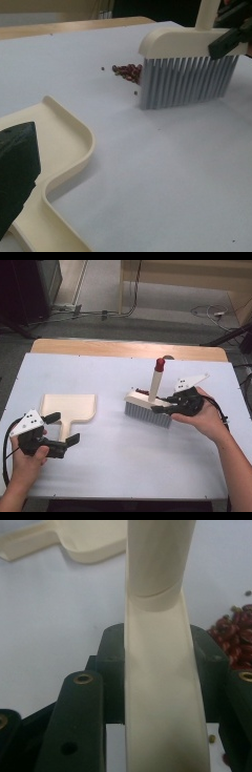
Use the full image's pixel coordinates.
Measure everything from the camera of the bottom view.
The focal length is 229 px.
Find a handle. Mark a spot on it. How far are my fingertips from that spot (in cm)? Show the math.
Where the fingertips would meet: pixel (154, 659), depth ≈ 11.2 cm
Handle: pixel (161, 677), depth ≈ 8.0 cm
Forward = object depth - fingertip depth = 8.0 - 11.2 = -3.2 cm
Right of the fingertips ≈ 0.0 cm
Down from the fingertips ≈ 0.5 cm
Straight-line distance = √(forward² + right² + down²) = √((-3.2)² + 0.0² + 0.5²) = 3.2 cm
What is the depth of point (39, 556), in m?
0.288
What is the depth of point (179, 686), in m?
0.078
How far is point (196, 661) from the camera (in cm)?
8.4
